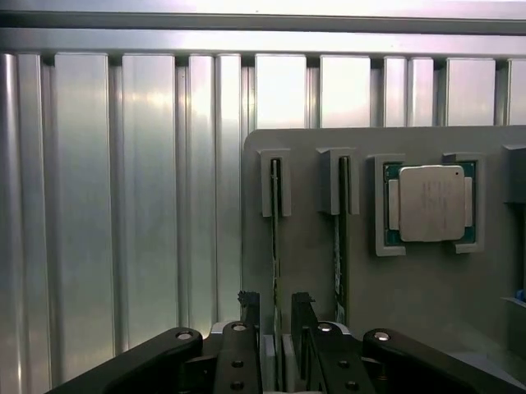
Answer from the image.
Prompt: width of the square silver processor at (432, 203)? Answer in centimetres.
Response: I'd estimate 3.8 cm.

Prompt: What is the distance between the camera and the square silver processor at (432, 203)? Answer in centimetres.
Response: Its depth is about 18.1 cm.

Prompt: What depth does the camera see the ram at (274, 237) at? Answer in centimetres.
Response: Its depth is about 17.9 cm.

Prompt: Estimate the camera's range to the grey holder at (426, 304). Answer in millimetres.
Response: That's 198 mm.

